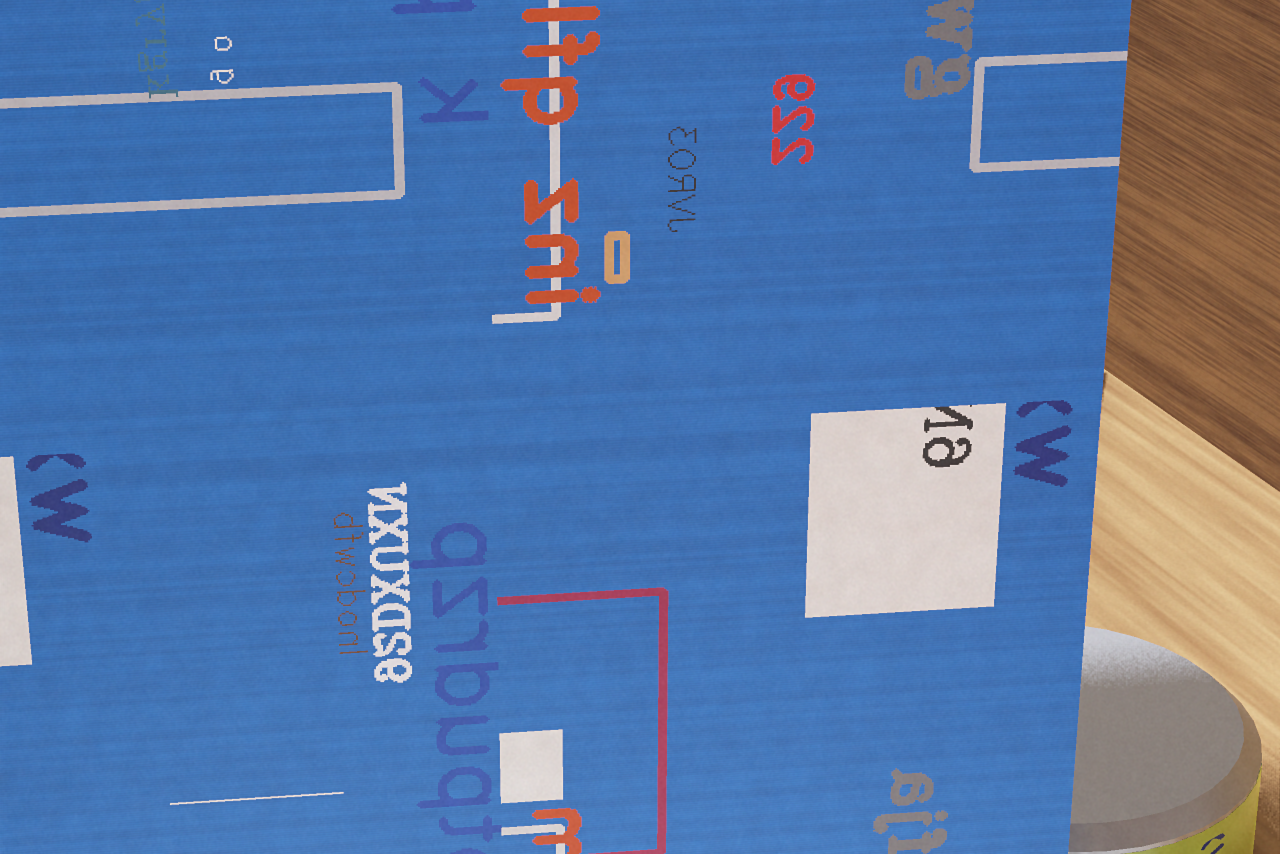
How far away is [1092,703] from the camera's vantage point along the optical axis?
0.713 meters

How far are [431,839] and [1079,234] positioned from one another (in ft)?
0.496

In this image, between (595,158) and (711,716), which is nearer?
(595,158)

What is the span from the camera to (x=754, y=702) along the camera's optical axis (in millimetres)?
581

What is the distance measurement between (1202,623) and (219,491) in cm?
33.1

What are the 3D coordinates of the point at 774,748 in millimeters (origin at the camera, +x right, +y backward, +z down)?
(23, -586, 55)

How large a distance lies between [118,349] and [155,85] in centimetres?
4.5

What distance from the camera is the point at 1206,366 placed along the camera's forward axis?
2427 mm

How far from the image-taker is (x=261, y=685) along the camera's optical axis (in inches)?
22.36

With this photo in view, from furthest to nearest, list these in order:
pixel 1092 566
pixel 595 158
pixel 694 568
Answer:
pixel 1092 566 → pixel 694 568 → pixel 595 158

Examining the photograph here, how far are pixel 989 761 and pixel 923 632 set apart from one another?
30 millimetres

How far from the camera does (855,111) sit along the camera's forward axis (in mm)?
533

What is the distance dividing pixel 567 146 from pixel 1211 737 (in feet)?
0.785

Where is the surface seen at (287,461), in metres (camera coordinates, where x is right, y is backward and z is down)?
(-0.056, -0.549, 0.006)

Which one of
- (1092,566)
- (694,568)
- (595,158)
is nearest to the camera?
(595,158)

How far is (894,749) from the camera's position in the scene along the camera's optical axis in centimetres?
58.9

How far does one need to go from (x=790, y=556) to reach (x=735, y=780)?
44 mm

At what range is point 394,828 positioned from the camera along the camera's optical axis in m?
0.584

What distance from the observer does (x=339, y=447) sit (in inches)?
21.62

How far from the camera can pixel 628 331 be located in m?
0.546

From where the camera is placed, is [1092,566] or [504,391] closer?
[504,391]

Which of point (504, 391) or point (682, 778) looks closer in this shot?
point (504, 391)

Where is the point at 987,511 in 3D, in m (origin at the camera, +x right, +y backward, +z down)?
(0.058, -0.570, 0.014)
